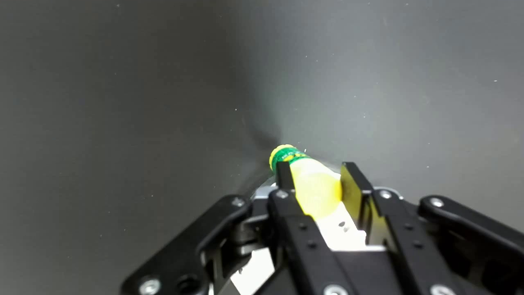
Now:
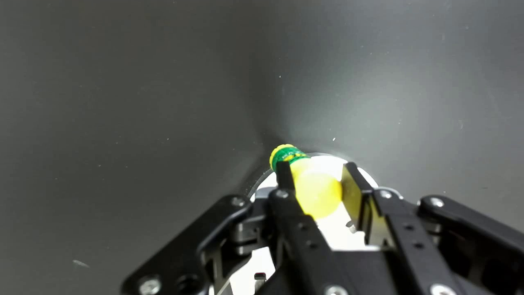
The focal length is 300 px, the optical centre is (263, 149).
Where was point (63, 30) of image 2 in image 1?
[26, 130]
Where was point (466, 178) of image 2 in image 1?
[446, 147]
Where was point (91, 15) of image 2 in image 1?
[45, 108]
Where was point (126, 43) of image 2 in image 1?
[85, 123]
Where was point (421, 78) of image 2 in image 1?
[374, 68]
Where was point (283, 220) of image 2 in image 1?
on the gripper
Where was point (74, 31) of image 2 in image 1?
[36, 127]
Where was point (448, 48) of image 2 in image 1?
[392, 30]
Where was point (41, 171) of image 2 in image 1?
[54, 254]
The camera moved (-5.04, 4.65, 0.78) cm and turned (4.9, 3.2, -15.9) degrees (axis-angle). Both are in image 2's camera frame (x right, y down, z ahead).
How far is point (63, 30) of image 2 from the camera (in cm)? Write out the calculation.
Match in image 1: (26, 130)
Lens distortion: small
With the camera's turn undone = (26, 130) rotated by (-4.9, -3.2, 15.9) degrees = (12, 86)
Shift in y = 86 - 30 = 56 px
Pixels from centre = 86 - 149 = -63 px
Depth = (focal length * move down - pixels from centre * move ahead) / shift = (300 * 4.65 - (-63) * 0.78) / 56 = (1395 - (-49.14)) / 56 = 1444.14 / 56 = 25.8 cm
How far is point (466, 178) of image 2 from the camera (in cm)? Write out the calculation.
Match in image 1: (446, 147)
Lens distortion: small
With the camera's turn undone = (446, 147) rotated by (-4.9, -3.2, 15.9) degrees = (416, 219)
Shift in x = 416 - 466 = -50 px
Pixels from centre = 416 - 263 = 153 px
Depth = (focal length * move right - pixels from centre * move ahead) / shift = (300 * (-5.04) - 153 * 0.78) / (-50) = (-1512 - 119.34) / (-50) = -1631.34 / (-50) = 32.6 cm
